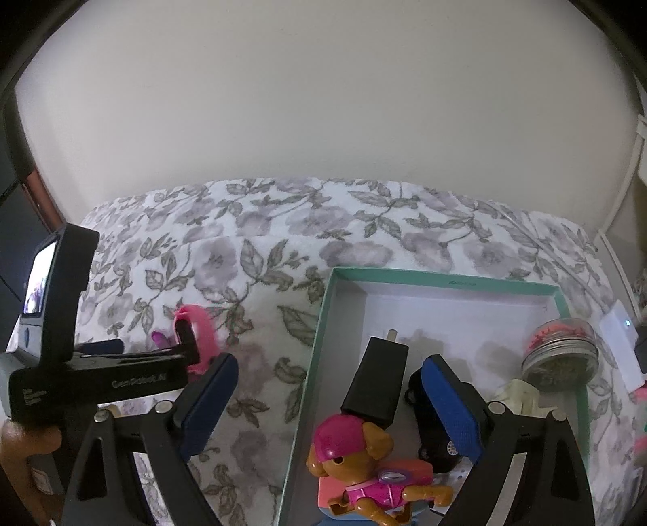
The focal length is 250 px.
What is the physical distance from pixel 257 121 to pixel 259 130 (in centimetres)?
1.5

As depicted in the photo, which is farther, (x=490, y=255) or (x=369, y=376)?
(x=490, y=255)

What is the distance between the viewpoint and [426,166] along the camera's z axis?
0.310 m

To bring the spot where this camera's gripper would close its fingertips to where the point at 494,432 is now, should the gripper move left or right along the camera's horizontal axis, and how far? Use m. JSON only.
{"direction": "right", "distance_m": 0.050}

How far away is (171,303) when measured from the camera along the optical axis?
0.776 ft

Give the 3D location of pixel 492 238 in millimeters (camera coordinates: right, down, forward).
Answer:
(199, -57, 250)

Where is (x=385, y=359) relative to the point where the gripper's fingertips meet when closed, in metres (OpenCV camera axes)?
(0.033, 0.008, 0.013)

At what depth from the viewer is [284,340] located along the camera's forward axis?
0.659 feet

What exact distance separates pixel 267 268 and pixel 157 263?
0.170 m

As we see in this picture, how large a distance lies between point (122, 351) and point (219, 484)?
0.171m

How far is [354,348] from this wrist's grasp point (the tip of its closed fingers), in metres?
0.063

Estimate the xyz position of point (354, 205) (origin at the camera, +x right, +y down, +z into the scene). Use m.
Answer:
(0.033, -0.100, 0.302)

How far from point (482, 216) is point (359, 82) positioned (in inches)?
9.55

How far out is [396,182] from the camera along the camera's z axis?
0.329 m

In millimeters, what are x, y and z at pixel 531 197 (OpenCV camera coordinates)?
(322, -139, 278)

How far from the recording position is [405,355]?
5.61 inches

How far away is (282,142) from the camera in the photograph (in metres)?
0.337

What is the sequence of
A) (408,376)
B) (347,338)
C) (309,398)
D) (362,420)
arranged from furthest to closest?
1. (347,338)
2. (408,376)
3. (309,398)
4. (362,420)

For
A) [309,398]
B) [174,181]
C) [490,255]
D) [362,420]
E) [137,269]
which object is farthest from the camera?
[174,181]

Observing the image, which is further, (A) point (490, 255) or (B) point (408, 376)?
(A) point (490, 255)

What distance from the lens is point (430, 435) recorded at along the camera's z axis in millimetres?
123

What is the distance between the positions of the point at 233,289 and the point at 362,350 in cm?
14.0

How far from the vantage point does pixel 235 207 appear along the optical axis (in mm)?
332

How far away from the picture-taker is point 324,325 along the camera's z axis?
0.181 m

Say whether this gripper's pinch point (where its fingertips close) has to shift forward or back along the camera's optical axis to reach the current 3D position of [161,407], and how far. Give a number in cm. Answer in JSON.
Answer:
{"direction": "back", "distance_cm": 6.5}

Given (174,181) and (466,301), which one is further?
(174,181)

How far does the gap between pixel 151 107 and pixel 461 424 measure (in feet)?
2.018
